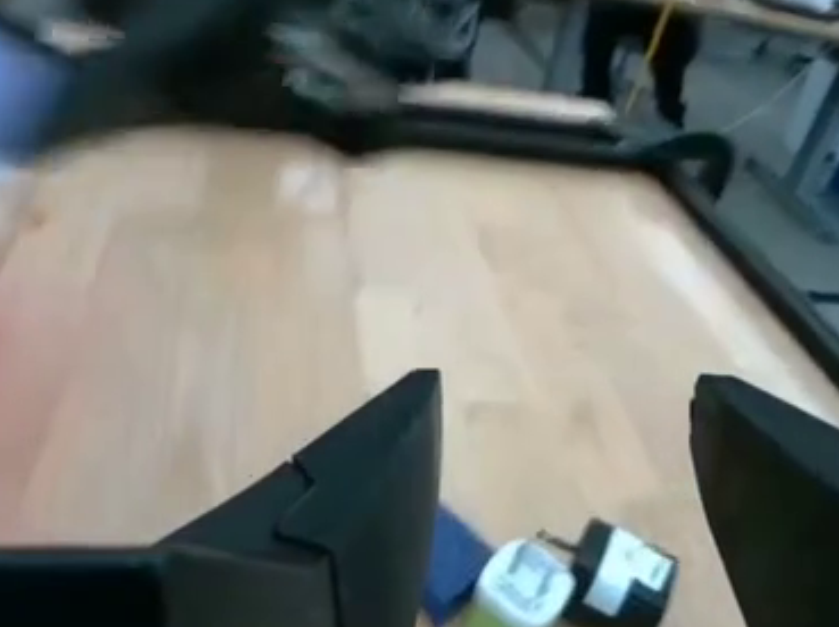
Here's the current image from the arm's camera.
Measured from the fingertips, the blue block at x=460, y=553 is 20 cm away.
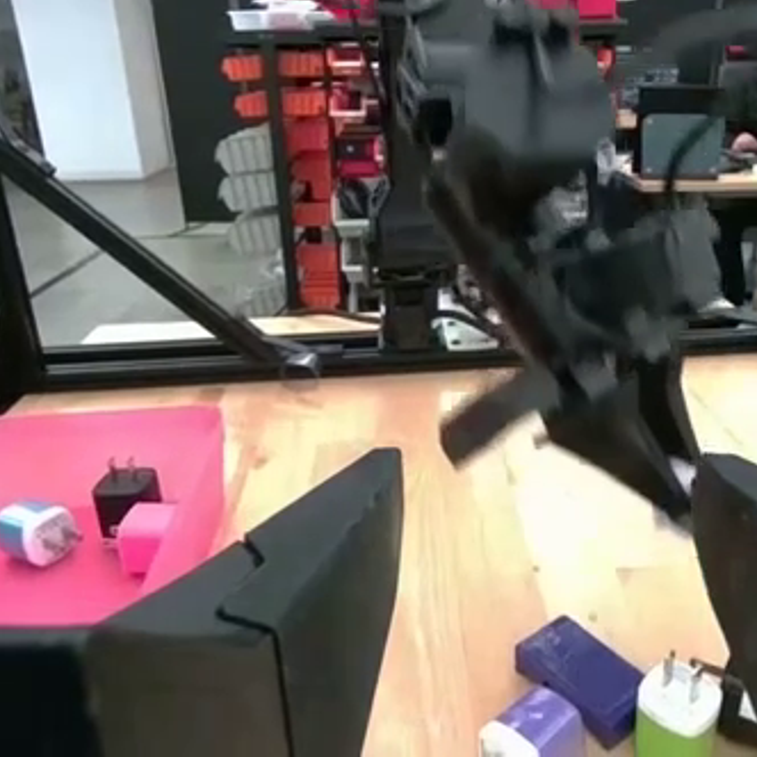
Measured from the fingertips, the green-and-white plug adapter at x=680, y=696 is 24 cm away.
